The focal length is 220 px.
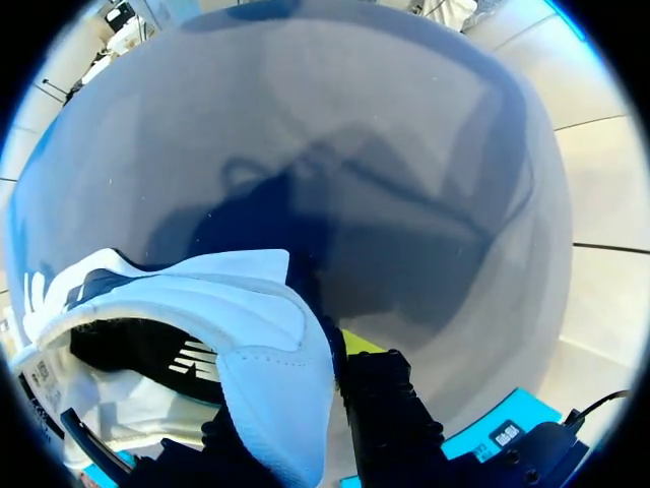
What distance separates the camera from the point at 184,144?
0.123m

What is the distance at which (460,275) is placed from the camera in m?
0.162

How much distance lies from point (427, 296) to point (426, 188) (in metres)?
0.087

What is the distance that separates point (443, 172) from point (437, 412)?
26.5 centimetres

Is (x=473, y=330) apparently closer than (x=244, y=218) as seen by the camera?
No

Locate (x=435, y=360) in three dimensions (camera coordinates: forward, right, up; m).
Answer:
(0.165, 0.107, -0.106)

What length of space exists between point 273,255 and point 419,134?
0.494ft

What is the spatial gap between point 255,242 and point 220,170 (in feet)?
0.186

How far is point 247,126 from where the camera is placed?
13.0 cm

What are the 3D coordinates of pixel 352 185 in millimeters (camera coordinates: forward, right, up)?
(143, 21, 44)

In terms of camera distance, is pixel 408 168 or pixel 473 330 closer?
pixel 408 168

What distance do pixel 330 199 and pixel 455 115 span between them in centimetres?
16.3

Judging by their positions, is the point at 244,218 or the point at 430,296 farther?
the point at 430,296

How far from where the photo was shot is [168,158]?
12.2 centimetres

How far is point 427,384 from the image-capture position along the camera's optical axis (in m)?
0.167

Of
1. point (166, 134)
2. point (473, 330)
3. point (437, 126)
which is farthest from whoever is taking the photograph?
point (473, 330)

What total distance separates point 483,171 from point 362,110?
5.39 inches

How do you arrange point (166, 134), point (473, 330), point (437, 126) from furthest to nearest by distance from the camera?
point (473, 330) → point (437, 126) → point (166, 134)

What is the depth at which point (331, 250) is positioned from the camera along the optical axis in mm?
144

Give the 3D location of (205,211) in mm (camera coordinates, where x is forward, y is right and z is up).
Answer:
(130, -80, 25)

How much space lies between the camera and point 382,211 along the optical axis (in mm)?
147

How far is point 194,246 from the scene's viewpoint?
13.0 cm

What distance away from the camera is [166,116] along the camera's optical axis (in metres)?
0.117
